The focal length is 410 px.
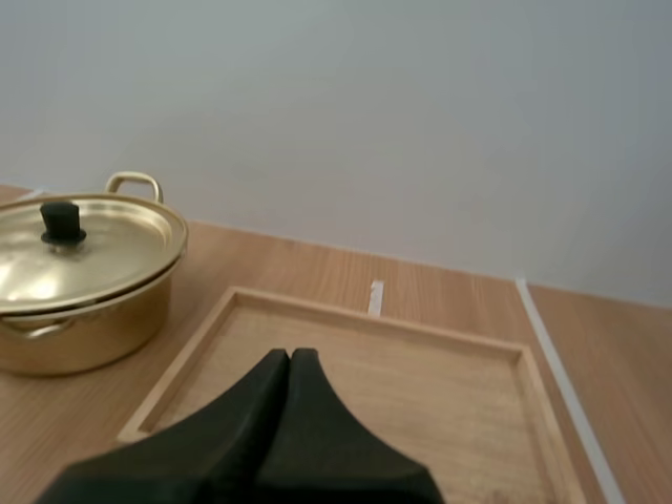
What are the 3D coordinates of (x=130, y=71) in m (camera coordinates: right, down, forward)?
(-0.217, -0.193, 0.421)

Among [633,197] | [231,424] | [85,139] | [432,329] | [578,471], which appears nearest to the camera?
[231,424]

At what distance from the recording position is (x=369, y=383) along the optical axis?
0.984ft

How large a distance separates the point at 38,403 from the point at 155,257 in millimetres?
118

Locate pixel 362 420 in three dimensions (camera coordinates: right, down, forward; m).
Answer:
(0.016, 0.109, 0.270)

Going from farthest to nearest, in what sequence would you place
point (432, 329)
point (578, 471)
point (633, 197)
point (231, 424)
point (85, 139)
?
point (85, 139)
point (633, 197)
point (432, 329)
point (578, 471)
point (231, 424)

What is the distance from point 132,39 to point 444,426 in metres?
0.453

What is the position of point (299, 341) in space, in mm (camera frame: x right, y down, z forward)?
(-31, 69, 328)

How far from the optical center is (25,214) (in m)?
0.323

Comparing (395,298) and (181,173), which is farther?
(181,173)

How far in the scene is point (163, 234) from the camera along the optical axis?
32.9 centimetres

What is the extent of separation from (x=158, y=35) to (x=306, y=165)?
0.192 metres

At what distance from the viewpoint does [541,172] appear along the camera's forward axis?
16.16 inches

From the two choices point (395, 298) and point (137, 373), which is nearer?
point (137, 373)

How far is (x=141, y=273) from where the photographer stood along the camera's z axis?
272mm

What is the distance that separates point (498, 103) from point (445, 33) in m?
0.081

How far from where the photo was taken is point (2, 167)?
50.8 centimetres

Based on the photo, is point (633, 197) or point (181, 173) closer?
point (633, 197)

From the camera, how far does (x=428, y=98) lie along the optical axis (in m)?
0.390

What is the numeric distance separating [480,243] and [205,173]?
0.326 metres

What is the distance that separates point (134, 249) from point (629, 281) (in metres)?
0.508

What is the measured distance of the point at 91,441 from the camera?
0.243m

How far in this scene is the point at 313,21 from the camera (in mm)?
370
